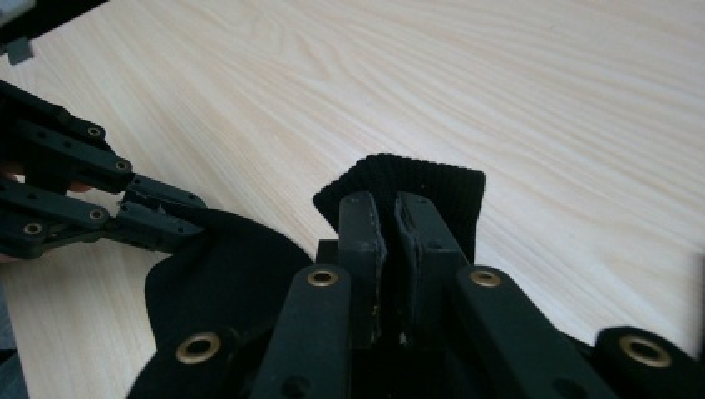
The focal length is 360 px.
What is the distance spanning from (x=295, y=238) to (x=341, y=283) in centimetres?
13.1

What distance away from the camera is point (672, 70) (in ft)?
0.72

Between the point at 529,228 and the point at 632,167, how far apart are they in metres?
0.07

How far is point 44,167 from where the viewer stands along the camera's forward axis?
16.9 cm

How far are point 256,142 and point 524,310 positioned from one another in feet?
0.69

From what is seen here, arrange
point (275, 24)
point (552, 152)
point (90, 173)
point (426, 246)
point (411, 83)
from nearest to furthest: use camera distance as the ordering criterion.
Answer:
point (426, 246)
point (90, 173)
point (552, 152)
point (411, 83)
point (275, 24)

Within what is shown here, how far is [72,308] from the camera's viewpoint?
0.638ft

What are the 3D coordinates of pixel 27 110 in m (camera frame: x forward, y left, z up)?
(0.168, 0.152, 0.042)

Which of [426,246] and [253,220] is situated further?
[253,220]

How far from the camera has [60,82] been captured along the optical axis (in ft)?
1.04

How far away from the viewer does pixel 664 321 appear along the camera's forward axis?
0.15 metres

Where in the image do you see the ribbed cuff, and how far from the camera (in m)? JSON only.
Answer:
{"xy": [416, 178], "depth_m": 0.108}

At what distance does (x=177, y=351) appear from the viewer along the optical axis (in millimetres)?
56

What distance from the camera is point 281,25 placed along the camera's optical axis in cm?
31.1

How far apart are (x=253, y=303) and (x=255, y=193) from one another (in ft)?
0.23

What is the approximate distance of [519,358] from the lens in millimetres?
51

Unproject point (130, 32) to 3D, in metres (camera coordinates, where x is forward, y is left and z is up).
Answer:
(0.346, 0.214, 0.161)

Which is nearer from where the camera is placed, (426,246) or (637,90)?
(426,246)
